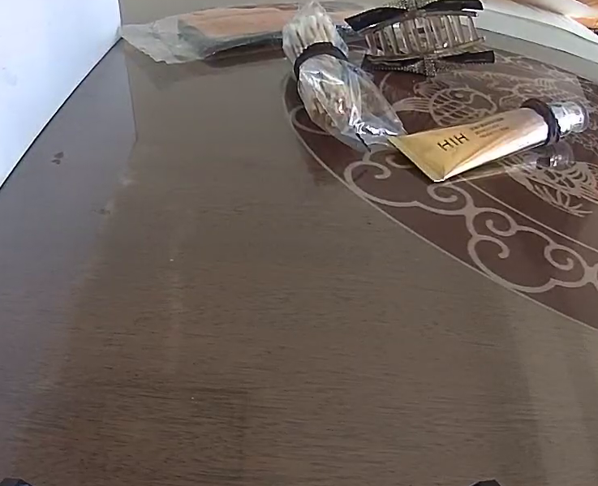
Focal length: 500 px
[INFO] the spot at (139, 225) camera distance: 18 cm
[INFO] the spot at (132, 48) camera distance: 33 cm
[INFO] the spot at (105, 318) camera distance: 14 cm
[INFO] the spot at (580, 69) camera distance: 41 cm
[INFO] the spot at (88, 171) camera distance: 20 cm
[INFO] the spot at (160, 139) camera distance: 23 cm
